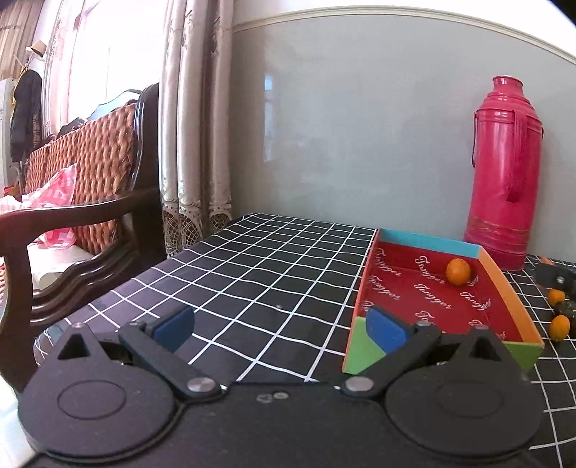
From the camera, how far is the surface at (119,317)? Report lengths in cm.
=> Maybe 25.4 centimeters.
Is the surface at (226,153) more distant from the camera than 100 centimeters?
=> No.
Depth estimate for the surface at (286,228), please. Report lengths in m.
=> The camera is 0.563 meters from the surface at (286,228).
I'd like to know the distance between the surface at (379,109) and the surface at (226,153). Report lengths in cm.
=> Roughly 38.8 centimeters in a straight line.
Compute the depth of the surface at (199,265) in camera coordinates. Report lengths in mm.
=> The depth is 386 millimeters.
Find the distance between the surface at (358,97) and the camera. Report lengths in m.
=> The camera is 0.537 meters from the surface at (358,97).
